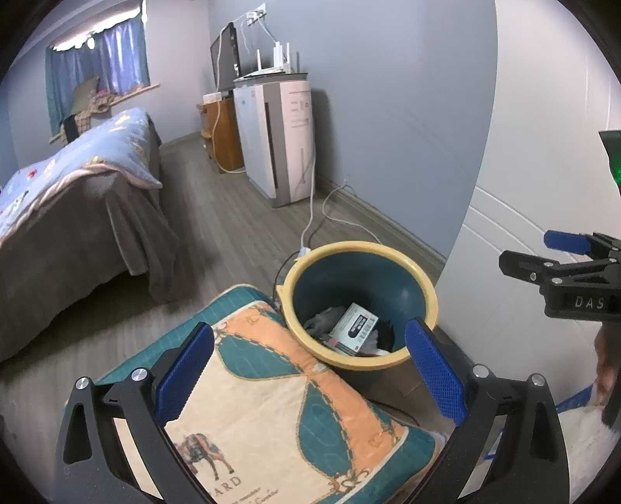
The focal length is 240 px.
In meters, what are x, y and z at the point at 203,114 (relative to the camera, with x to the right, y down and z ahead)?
(-0.760, -0.997, 1.344)

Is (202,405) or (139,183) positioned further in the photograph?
(139,183)

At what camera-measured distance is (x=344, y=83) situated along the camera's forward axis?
0.722m

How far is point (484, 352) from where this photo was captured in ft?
1.480

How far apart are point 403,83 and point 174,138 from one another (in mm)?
2981

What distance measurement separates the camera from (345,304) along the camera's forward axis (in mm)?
563

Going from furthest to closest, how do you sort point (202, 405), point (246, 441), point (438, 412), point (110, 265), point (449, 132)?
point (110, 265) → point (449, 132) → point (438, 412) → point (202, 405) → point (246, 441)

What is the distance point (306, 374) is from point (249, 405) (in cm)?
9.4

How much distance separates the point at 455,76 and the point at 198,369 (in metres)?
0.706

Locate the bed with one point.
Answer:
(58, 217)

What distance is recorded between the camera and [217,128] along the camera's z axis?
49.90 inches

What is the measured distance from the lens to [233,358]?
331 millimetres

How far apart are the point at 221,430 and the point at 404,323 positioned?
1.297ft

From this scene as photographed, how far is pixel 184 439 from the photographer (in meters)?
0.231

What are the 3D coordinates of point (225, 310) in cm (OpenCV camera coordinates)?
(-14.9, 9.5, 38.8)

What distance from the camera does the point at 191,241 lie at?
94.5cm

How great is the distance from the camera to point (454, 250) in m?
0.468

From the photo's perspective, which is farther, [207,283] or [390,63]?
[207,283]
